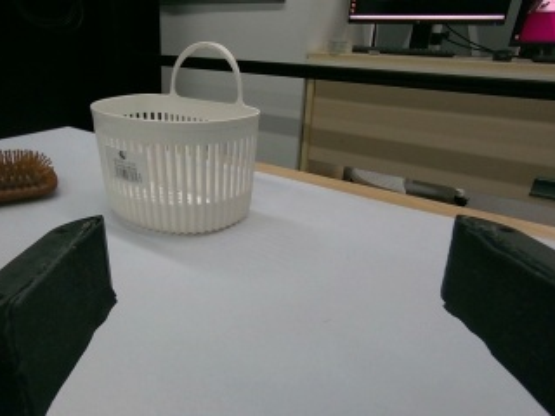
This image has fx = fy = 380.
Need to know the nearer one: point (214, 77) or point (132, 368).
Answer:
point (132, 368)
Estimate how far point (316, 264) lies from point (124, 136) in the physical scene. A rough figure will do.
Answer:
183 mm
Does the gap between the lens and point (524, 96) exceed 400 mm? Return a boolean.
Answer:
true
